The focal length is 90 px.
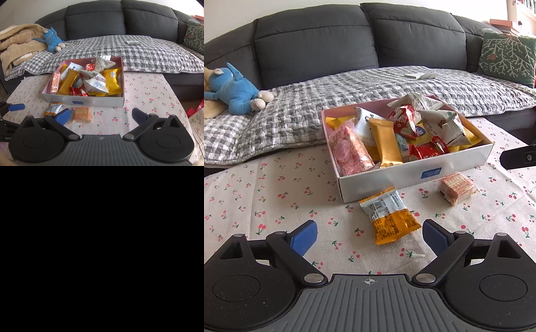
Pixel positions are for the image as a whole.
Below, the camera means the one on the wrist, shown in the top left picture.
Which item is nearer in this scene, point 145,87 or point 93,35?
point 145,87

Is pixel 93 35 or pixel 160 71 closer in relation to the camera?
pixel 160 71

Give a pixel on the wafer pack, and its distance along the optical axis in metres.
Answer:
(82,114), 0.222 metres

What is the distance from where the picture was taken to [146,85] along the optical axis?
0.31m

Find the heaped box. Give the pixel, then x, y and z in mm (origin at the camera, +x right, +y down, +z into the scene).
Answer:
(97, 102), at (-10, 40, 245)

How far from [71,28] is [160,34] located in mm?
853

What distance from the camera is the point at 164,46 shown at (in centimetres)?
45.7

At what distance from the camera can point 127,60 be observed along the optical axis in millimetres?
375

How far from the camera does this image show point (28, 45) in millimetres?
596

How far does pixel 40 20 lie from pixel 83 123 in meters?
1.29

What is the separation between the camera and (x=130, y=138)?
0.05m

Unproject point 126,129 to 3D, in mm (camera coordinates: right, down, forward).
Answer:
(58, 99, 200)

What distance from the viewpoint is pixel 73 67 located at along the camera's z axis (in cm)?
32.8

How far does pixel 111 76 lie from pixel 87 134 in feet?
0.55

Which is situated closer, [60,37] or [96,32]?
[96,32]

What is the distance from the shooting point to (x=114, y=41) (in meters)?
0.56

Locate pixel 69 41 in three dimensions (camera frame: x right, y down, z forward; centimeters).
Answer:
(-29.4, -42.3, 77.4)

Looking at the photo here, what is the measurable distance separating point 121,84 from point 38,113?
29.1 centimetres

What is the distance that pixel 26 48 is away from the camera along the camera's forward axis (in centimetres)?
57.1
